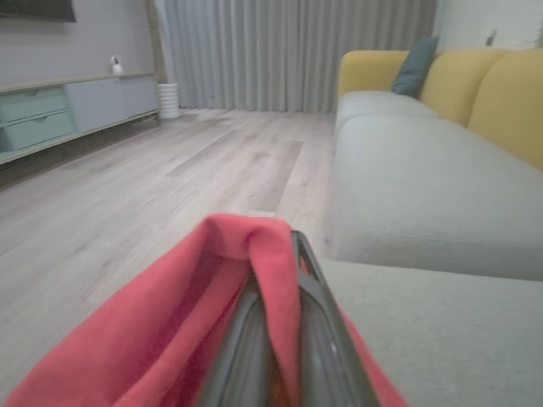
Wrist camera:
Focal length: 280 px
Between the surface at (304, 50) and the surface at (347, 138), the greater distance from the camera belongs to the surface at (304, 50).
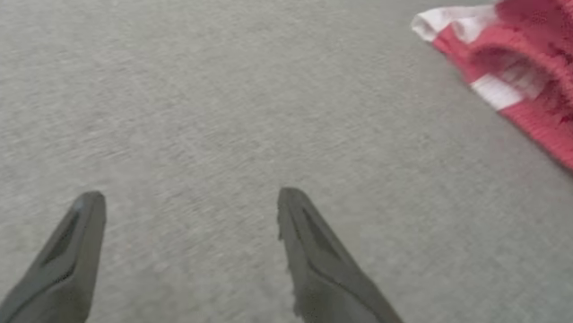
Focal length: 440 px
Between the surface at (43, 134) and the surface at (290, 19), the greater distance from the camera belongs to the surface at (290, 19).
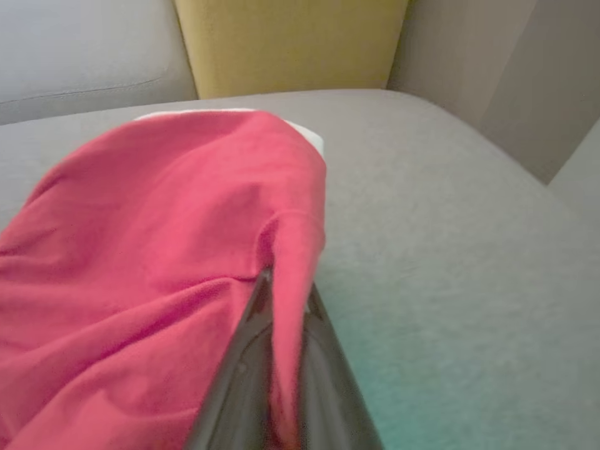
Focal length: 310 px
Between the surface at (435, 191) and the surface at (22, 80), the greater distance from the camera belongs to the surface at (22, 80).
